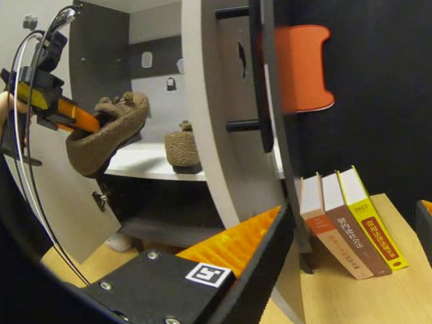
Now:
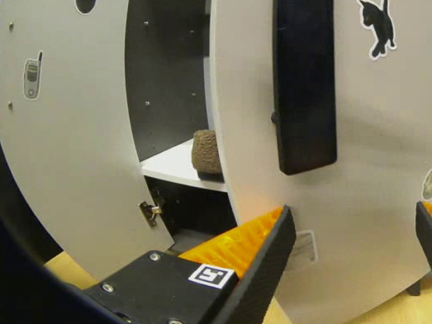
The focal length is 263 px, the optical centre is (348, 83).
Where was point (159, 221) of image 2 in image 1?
[107, 208]
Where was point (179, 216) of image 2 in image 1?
[123, 207]
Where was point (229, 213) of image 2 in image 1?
[159, 204]
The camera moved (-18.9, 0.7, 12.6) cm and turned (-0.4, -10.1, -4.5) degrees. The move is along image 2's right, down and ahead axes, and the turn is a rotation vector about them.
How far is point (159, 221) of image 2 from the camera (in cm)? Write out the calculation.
Match in image 1: (107, 208)
Lens distortion: too large to triangulate
Depth by eye ~ 32.9 cm
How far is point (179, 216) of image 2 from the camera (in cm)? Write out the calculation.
Match in image 1: (123, 207)
Lens distortion: too large to triangulate
Depth by eye ~ 41.0 cm
